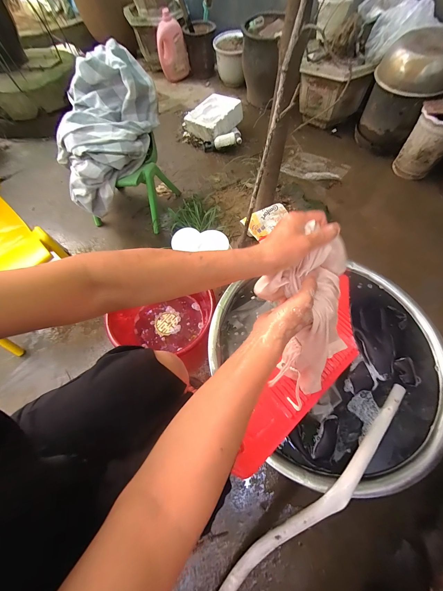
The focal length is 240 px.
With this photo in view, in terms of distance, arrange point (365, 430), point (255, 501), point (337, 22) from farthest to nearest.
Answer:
point (337, 22), point (255, 501), point (365, 430)

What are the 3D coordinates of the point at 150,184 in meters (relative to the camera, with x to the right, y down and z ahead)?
(-0.282, -0.439, 0.933)

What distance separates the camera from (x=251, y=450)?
0.508 metres

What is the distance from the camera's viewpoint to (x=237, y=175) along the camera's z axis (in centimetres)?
133.8

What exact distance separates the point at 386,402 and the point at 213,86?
8.420 feet

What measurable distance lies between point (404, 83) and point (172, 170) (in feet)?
3.841

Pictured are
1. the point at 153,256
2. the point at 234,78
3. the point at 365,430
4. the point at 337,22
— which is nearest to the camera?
the point at 153,256

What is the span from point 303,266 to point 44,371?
0.862 meters

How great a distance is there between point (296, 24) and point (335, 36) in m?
1.032

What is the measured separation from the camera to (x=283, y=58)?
2.027 ft

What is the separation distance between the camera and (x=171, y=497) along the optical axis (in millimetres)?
219

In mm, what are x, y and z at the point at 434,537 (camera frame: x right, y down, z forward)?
(480, 546, 531)

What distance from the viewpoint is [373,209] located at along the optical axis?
1.437 metres

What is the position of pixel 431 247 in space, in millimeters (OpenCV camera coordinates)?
(1190, -272, 1333)

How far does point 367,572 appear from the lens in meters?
0.552

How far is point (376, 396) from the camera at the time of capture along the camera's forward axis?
0.615 meters

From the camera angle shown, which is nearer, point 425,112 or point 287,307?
point 287,307

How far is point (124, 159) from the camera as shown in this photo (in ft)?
2.780

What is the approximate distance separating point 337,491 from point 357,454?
90 mm

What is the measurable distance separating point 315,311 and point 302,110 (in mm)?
1733

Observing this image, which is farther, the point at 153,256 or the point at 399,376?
the point at 399,376

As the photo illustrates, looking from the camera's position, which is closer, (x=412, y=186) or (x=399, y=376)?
(x=399, y=376)

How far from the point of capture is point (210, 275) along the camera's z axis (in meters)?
0.313
